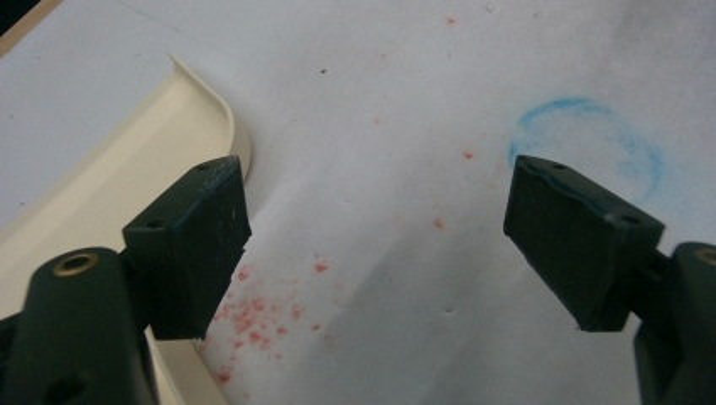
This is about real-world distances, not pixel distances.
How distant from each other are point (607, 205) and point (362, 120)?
10.5 centimetres

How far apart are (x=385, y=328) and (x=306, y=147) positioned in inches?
3.29

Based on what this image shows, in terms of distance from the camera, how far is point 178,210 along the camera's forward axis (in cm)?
7.8

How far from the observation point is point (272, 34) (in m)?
0.201

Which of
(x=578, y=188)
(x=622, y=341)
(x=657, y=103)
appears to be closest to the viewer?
(x=578, y=188)

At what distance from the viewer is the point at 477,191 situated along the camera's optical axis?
0.430 ft

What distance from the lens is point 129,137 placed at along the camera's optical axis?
0.197m

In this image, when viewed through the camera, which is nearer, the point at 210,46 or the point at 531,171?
the point at 531,171

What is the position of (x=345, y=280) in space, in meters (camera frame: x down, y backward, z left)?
(0.028, -0.132, 0.005)

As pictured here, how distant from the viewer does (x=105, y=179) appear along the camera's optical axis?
0.190 m

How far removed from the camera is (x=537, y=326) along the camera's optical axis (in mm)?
109

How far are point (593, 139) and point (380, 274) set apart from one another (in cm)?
8.8

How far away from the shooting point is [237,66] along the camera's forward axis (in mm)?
199

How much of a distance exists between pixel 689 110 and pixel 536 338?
0.304ft

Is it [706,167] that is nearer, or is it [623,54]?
[706,167]

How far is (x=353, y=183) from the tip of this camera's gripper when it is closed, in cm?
4.0

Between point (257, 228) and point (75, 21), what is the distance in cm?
26.4

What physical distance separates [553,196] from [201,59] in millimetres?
204

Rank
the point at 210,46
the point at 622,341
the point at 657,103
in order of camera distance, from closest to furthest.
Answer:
the point at 622,341
the point at 657,103
the point at 210,46

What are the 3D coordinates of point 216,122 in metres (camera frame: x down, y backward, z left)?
(-0.040, -0.180, 0.069)

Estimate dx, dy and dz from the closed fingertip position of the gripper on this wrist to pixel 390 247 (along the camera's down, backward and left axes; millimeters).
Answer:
(21, -24, -7)

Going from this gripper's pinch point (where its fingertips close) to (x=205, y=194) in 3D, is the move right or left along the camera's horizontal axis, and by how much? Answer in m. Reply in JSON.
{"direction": "left", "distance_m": 0.040}

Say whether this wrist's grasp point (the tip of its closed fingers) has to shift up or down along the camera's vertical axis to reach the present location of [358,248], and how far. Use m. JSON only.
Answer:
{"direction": "down", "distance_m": 0.022}

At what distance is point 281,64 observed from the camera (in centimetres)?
18.9

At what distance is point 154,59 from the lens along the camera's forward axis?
226mm

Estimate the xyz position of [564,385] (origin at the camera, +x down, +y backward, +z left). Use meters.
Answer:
(0.051, -0.101, -0.057)

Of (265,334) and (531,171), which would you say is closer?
(531,171)
